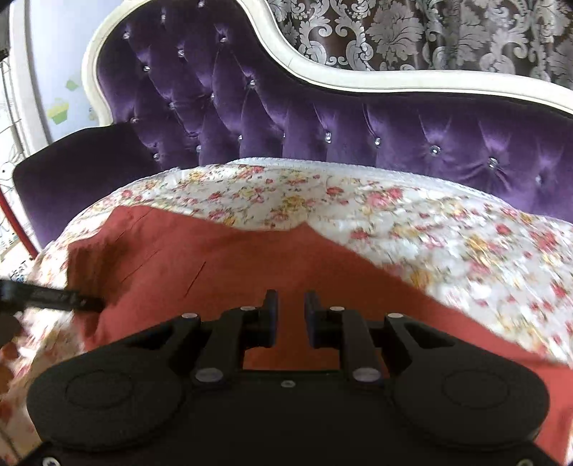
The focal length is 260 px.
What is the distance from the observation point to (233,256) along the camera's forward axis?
0.27 m

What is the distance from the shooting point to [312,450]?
3.5 cm

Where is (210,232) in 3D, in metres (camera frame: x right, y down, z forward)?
(-0.092, 0.000, 0.305)

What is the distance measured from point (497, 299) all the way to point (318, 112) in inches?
16.69

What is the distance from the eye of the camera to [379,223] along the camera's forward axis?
12.33 inches

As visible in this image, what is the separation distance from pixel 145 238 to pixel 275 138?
33.1 centimetres

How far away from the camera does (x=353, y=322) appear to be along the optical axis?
0.09 meters

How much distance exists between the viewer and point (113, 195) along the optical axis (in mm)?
482

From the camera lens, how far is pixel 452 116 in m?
0.33

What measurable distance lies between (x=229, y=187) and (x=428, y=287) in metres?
0.36

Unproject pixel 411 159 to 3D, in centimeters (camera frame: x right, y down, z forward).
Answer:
(20.4, -12.2, 40.0)

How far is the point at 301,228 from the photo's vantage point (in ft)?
0.93

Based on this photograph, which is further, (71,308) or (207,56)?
(207,56)

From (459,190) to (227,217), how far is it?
0.35 metres

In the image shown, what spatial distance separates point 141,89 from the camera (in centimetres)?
50.5

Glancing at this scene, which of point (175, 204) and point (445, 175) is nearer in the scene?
point (445, 175)

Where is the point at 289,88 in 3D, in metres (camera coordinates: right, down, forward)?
(0.000, -0.287, 0.476)

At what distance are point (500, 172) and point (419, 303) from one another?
292 mm

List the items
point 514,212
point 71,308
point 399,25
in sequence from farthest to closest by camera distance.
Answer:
1. point 399,25
2. point 514,212
3. point 71,308

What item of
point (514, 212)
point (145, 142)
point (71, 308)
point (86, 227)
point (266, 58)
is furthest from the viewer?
point (145, 142)

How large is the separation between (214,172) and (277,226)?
0.821 feet

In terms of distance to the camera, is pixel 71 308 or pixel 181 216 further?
pixel 181 216

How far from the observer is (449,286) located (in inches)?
8.61
